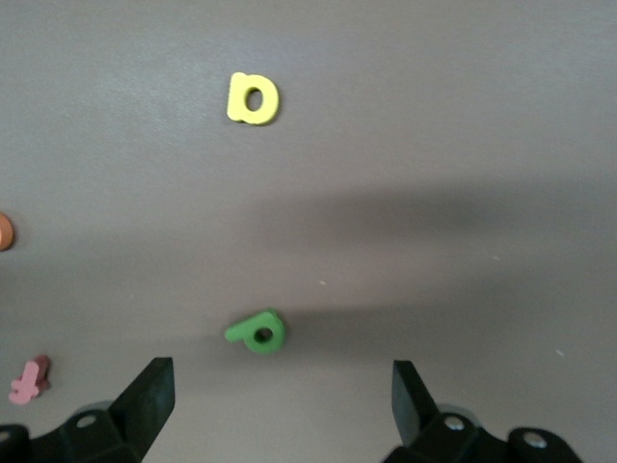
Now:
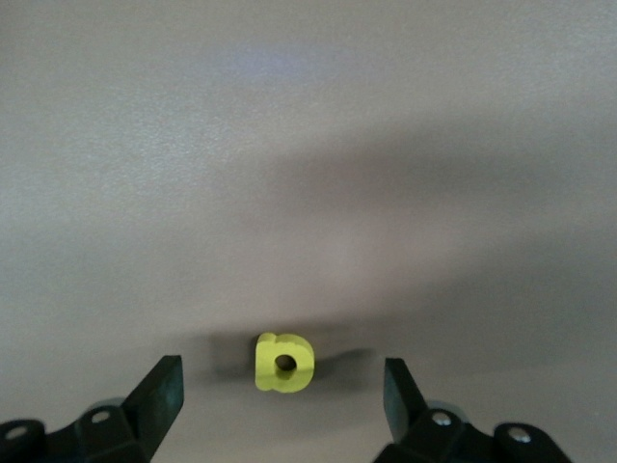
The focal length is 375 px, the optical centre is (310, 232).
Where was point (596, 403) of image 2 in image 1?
[496, 165]
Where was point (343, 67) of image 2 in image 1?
out of view
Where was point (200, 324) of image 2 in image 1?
[186, 66]
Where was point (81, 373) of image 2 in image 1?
[78, 105]
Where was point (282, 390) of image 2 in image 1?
[248, 120]
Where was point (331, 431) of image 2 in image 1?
[284, 175]
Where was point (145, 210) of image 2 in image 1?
out of view
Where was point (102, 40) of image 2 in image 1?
out of view
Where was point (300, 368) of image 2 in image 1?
[265, 102]
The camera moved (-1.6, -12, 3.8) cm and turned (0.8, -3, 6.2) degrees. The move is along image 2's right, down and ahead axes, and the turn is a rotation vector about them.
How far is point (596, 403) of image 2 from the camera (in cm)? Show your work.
In image 1: (496, 165)
Lens distortion: small
Without the rotation = (496, 165) rotated by (-0.8, 3, -6.2) degrees = (512, 147)
Disparity in y = 147 - 403 = -256 px
Pixels from centre = 147 - 232 = -85 px
Depth = (focal length × move down - pixels from centre × move ahead) / disparity = (375 × (-12) - (-85) × 3.8) / (-256) = (-4500 - (-323)) / (-256) = -4177 / (-256) = 16.3 cm
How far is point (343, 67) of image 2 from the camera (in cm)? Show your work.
In image 1: out of view, so can't triangulate
Depth by eye ≈ 14.0 cm
